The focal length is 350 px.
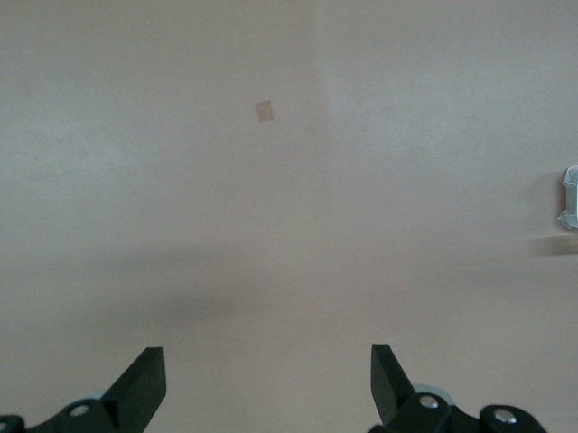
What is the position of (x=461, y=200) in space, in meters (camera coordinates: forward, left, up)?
(0.569, -0.276, 0.032)

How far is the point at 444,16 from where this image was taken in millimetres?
533

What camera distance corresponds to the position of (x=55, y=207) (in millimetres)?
571

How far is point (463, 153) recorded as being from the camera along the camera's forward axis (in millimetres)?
559

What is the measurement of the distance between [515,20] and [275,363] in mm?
671

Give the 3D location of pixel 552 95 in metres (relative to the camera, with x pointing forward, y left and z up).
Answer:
(0.548, -0.411, 0.198)

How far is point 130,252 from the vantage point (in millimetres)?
580

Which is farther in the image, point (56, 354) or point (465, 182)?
point (56, 354)

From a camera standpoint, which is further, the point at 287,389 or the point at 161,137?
the point at 287,389

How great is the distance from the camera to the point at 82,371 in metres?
0.606

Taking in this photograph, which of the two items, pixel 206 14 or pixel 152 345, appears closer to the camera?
pixel 206 14

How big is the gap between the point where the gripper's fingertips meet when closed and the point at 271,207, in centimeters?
41.5

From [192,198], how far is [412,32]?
16.99 inches

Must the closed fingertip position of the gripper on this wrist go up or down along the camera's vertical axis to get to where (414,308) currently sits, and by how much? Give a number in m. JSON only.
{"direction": "down", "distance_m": 0.086}

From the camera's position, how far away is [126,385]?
12.0 cm

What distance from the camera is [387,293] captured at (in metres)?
0.588

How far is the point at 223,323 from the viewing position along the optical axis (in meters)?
0.594

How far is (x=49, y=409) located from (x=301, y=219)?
1.833ft

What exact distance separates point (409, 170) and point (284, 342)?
356 mm

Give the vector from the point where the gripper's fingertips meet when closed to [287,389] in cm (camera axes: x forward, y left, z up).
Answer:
(44.5, -0.3, -23.3)

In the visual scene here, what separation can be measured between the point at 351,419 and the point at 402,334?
0.592 ft

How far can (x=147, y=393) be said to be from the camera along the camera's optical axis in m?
0.133

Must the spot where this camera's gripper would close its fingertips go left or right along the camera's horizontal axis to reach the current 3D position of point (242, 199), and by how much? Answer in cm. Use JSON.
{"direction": "left", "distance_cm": 7.0}

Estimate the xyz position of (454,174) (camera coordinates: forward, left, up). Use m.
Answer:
(0.564, -0.263, 0.074)

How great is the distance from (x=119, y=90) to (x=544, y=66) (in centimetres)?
66.7
